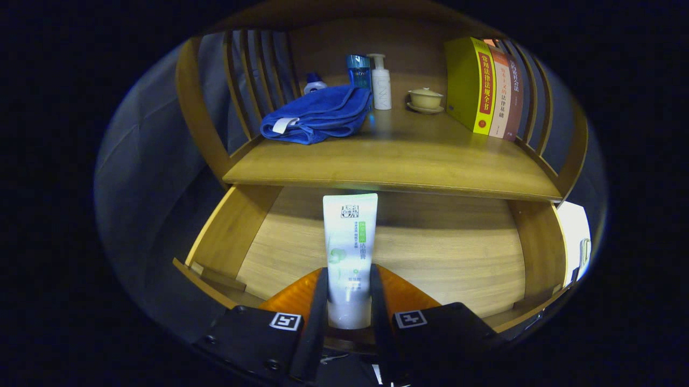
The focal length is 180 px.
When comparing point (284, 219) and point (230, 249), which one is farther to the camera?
point (284, 219)

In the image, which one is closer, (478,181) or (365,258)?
(365,258)

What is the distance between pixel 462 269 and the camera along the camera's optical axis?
217mm

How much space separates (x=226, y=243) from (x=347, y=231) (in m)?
0.234

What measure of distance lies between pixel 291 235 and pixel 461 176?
0.298 metres

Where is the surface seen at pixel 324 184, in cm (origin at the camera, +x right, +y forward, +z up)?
(-3.0, 21.7, 2.4)

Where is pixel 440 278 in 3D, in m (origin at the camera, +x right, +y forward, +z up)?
(0.138, 0.215, -0.134)

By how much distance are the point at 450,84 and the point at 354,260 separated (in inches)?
21.06

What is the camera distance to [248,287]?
0.763ft

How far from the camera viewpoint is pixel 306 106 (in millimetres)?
272

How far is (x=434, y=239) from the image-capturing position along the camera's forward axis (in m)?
0.264

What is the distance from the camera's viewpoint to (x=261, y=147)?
315 millimetres

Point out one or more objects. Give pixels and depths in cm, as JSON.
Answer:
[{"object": "wooden counter", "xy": [398, 161], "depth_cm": 22.6}, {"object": "white pump bottle", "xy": [381, 83], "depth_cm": 35.5}, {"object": "folded blue cloth", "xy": [317, 115], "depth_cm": 26.4}, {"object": "open wooden drawer", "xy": [430, 252], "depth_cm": 24.9}, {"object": "saucer", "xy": [426, 110], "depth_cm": 35.9}, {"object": "blue bottle", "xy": [357, 70], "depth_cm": 31.8}]

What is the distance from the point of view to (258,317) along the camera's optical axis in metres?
0.056

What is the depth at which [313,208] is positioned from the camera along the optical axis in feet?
1.154

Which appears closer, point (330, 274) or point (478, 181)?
point (330, 274)

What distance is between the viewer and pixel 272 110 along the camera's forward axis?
0.341m

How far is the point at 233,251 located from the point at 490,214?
19.65 inches
